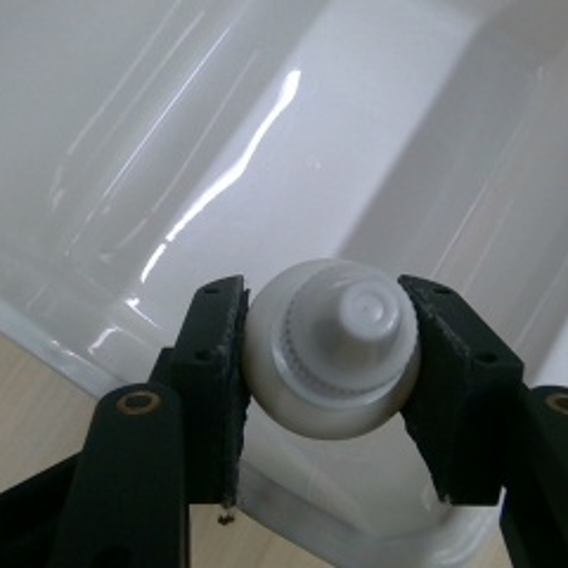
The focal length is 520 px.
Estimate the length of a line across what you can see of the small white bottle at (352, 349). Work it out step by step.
Actual size ≈ 2.9 cm
Opposite edges: (247, 349), (417, 349)
Apparent size = 417 - 247 = 170 px
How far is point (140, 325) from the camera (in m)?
0.231
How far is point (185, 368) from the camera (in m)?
0.076
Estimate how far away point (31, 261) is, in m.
0.234
